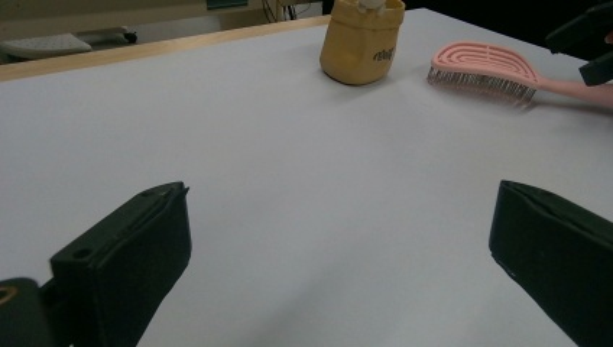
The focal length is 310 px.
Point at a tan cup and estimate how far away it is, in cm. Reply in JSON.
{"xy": [359, 49], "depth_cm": 31.7}
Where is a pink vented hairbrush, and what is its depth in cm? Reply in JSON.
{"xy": [477, 67], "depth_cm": 34.3}
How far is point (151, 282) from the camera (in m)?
0.070
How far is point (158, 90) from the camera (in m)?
0.301
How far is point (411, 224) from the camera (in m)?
0.203
